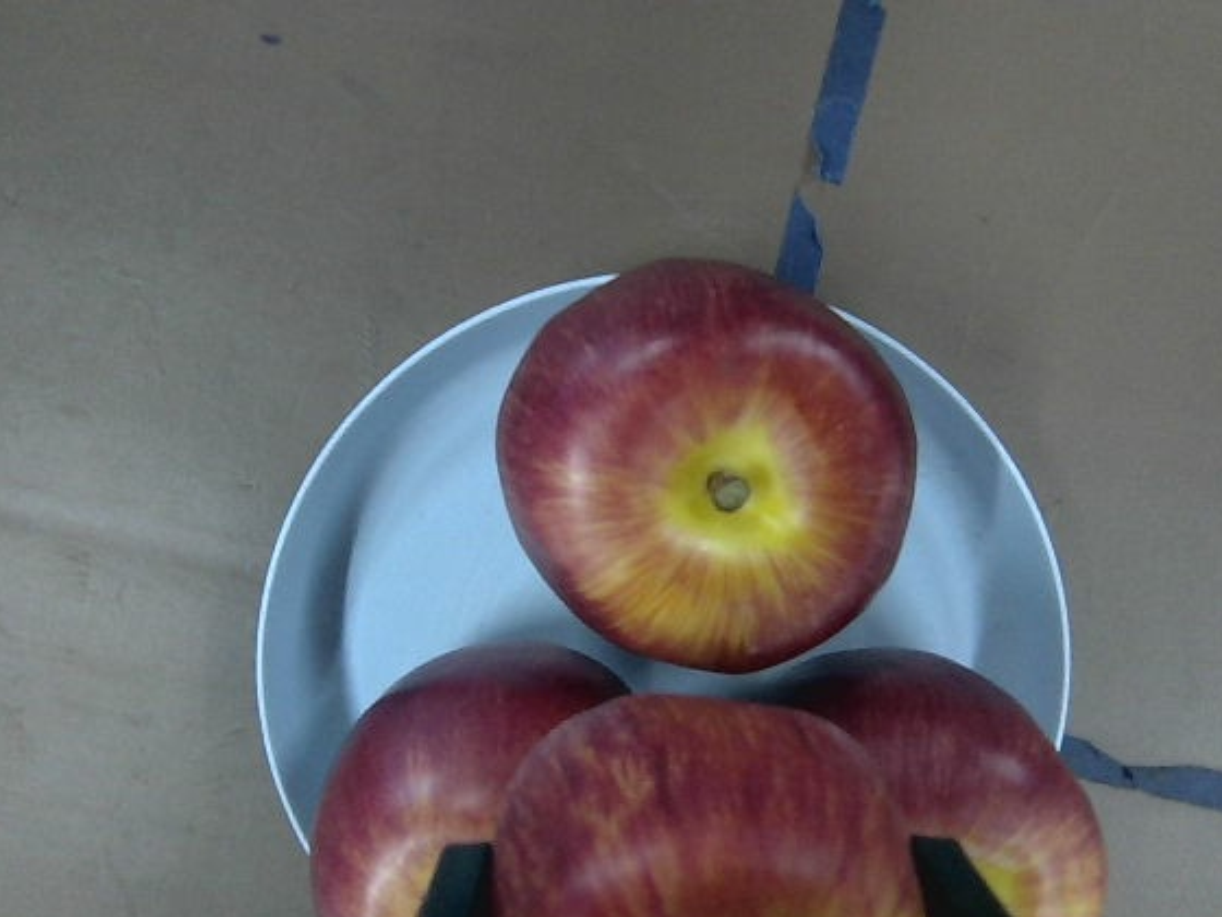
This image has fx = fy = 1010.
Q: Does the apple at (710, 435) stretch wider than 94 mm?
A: No
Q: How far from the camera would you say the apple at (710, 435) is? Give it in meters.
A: 0.168 m
